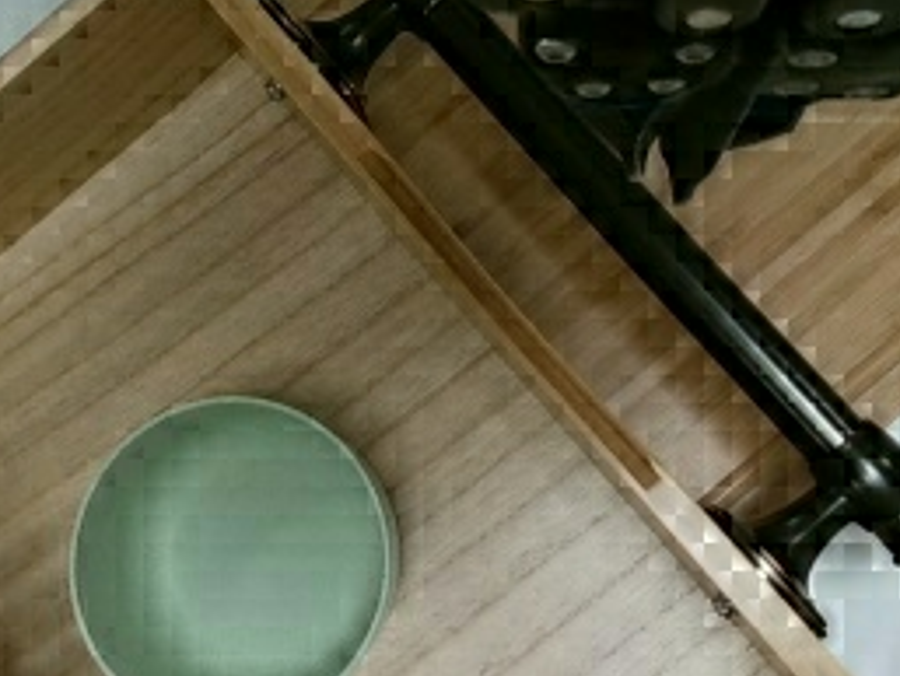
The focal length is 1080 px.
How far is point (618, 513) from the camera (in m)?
0.422
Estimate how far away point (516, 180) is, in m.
0.443
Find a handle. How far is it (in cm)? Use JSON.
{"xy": [677, 278], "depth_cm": 36.1}
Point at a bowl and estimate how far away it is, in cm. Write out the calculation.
Location: (232, 562)
Edges: (100, 660), (364, 462)
Span in pixels = √((364 − 100)² + (660 − 462)²) = 330 px
True span ≈ 11.7 cm
Depth = focal length × true span ÷ span in pixels = 1080 × 11.7 ÷ 330 = 38.3 cm
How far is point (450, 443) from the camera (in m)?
0.429
